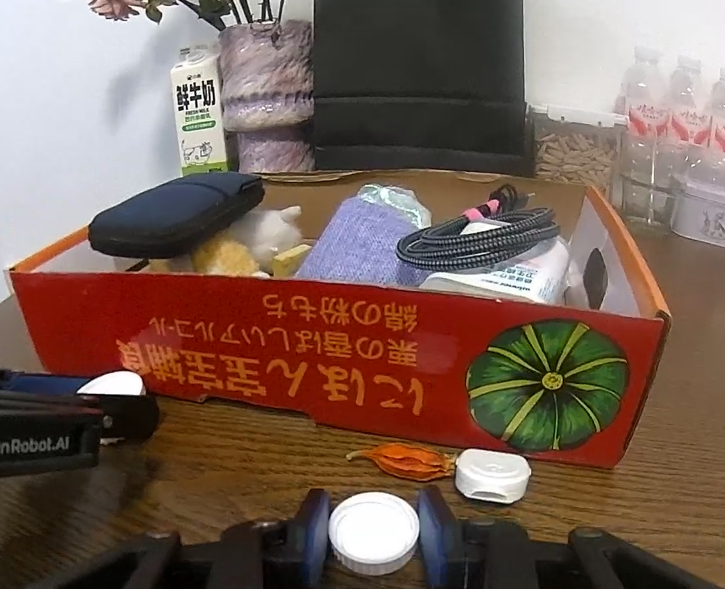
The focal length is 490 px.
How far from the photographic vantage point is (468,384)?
179mm

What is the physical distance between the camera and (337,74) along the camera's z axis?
0.577 meters

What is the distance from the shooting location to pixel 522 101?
0.515 metres

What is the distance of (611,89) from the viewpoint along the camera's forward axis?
0.571 m

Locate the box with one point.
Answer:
[373,358]

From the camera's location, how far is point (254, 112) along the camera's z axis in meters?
0.609

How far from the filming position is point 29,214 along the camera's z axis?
39.29 inches

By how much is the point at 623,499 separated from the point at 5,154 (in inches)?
52.73

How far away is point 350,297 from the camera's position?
6.95 inches

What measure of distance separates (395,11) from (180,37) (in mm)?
411

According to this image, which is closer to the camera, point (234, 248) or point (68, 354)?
point (68, 354)

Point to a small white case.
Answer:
(492, 475)

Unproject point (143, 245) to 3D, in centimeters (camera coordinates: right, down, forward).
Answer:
(-12.0, -3.1, 25.1)

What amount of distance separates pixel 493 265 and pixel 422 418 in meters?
0.092

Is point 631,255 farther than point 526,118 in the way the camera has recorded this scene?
No

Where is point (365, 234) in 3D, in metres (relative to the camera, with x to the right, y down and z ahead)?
(0.002, -0.040, 0.329)

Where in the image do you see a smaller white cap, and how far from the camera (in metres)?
(373, 532), 0.119 metres

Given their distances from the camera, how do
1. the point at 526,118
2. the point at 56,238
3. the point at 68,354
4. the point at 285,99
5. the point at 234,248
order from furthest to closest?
the point at 56,238 → the point at 285,99 → the point at 526,118 → the point at 234,248 → the point at 68,354

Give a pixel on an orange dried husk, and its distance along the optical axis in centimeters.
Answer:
(406, 459), 18.0 centimeters

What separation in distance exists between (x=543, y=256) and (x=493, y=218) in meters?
0.060

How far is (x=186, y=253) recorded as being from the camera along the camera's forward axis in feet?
0.927
